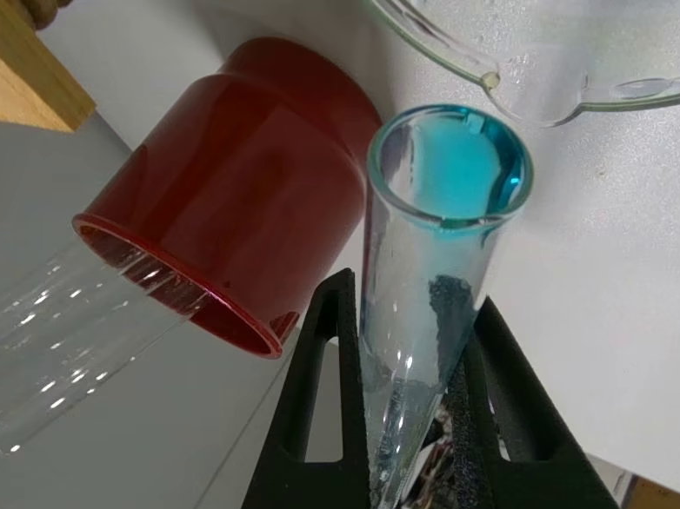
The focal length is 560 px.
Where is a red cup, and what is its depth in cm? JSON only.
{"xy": [232, 196], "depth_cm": 16.9}
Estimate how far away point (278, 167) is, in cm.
17.7
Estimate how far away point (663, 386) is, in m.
0.270
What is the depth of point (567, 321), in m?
0.266
